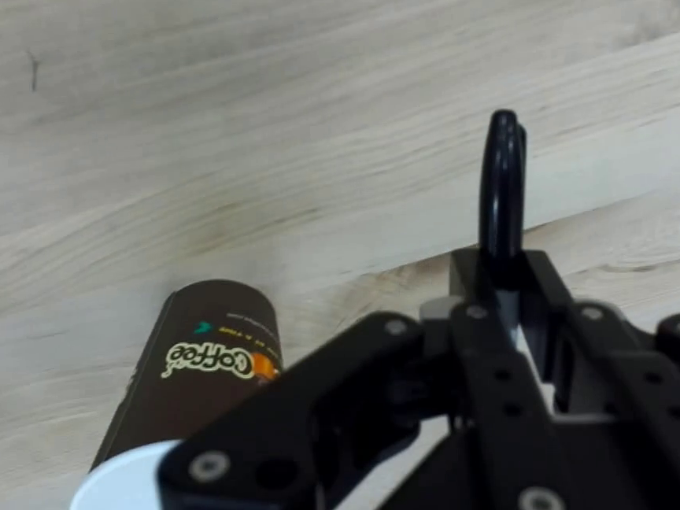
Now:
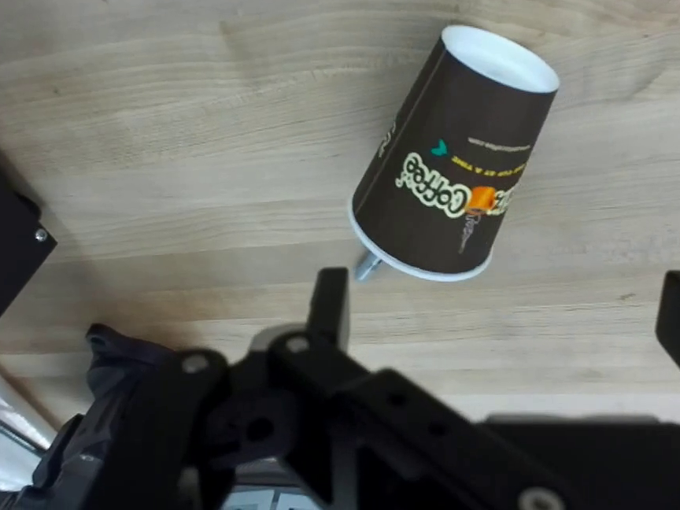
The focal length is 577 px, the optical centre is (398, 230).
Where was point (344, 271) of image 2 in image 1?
on the gripper
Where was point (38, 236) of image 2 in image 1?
out of view
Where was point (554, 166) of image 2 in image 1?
hidden
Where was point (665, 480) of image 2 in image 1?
on the gripper
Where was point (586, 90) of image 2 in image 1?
hidden
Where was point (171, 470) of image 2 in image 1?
on the gripper
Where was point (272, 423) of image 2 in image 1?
on the gripper
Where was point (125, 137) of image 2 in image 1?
out of view
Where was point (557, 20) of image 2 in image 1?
hidden
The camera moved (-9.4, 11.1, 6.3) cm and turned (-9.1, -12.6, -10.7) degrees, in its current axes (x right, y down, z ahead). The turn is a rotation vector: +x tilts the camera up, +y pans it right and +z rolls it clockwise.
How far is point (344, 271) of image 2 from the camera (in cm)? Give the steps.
Match in image 1: it moves with the camera, so can't triangulate
Estimated depth ≈ 15.0 cm
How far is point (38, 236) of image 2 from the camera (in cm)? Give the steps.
Match in image 1: out of view, so can't triangulate
Estimated depth ≈ 41.7 cm
